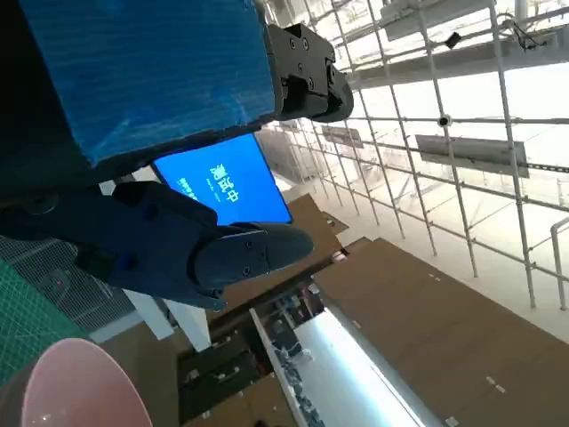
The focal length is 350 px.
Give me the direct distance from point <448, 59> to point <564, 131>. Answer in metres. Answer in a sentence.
I get 1.07m.
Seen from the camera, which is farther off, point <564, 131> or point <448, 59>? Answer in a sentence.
Point <448, 59> is the farther one.
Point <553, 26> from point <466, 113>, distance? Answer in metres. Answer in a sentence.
The distance is about 1.08m.
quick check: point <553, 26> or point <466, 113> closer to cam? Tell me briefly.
Point <553, 26>, by the look of it.
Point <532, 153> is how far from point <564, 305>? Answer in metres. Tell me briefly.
Approximately 1.28m.
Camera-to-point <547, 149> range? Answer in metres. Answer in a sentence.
Point <547, 149> sits about 2.69m away.
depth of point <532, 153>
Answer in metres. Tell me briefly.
Close to 2.81m.
